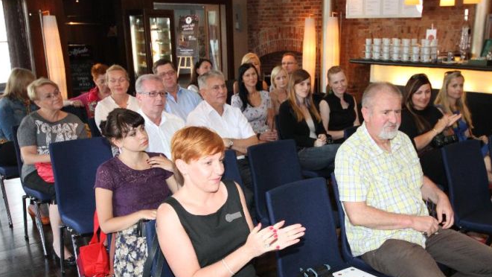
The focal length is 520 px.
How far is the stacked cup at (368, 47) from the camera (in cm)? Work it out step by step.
Edges: (368, 38), (367, 59)
Actual size ≈ 32.7 cm
Size in pixels = √((368 - 367)² + (59 - 38)²) = 21 px
Depth = focal length × actual size / size in pixels = 520 × 32.7 / 21 = 809.7 cm
